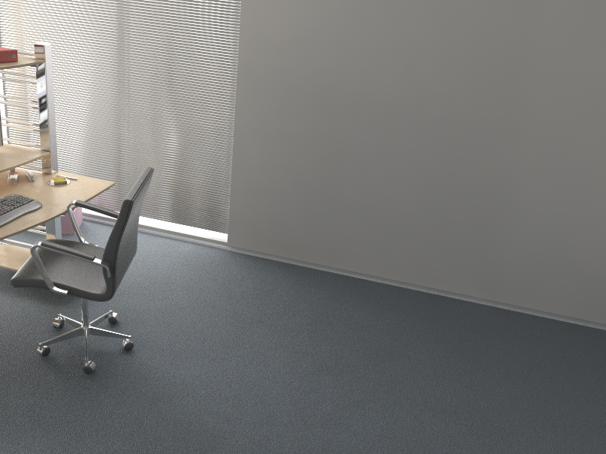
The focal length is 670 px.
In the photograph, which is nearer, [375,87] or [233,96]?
[375,87]

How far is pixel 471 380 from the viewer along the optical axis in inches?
155

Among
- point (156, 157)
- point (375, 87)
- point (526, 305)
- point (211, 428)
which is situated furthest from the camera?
point (156, 157)

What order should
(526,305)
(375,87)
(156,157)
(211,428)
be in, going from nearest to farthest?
(211,428) < (375,87) < (526,305) < (156,157)

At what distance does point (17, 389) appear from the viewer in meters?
3.45

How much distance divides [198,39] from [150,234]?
158 centimetres

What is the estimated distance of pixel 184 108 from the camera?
4837 millimetres

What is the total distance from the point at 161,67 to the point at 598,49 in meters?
2.87

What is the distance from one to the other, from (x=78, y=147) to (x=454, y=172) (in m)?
2.89

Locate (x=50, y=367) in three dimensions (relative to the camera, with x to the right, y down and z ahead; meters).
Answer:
(-1.39, 0.78, 3.64)

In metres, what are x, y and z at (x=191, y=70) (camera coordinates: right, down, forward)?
(-0.80, -1.12, 4.71)

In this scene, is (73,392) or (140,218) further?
(140,218)

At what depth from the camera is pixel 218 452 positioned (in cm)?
321

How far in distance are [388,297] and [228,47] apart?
207 cm

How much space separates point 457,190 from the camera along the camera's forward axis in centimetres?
451

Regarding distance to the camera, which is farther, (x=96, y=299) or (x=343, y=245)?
(x=343, y=245)

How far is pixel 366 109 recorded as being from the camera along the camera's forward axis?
4.44 meters

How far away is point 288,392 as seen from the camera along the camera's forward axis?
366 cm

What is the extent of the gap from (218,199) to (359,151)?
1.18m

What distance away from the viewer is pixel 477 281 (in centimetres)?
473

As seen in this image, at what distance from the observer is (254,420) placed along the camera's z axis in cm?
343

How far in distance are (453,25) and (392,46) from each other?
392 millimetres

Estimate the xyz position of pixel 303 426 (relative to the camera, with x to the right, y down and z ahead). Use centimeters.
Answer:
(0, 102, 343)
